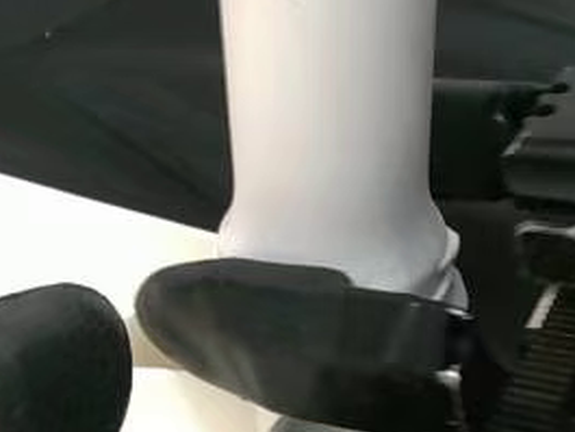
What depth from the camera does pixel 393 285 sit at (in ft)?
0.436

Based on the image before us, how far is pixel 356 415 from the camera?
0.121m

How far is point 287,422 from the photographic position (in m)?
0.142

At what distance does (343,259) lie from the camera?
0.436ft

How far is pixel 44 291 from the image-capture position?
0.091 m

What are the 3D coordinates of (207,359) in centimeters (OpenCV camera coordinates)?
(-1.2, 2.1, 13.2)

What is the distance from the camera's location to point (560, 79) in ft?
0.490

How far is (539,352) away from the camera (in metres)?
0.120

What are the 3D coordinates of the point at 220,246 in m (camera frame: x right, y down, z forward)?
(-0.011, 0.005, 0.148)

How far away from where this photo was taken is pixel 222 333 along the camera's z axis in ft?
0.424

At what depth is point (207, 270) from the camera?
135 mm
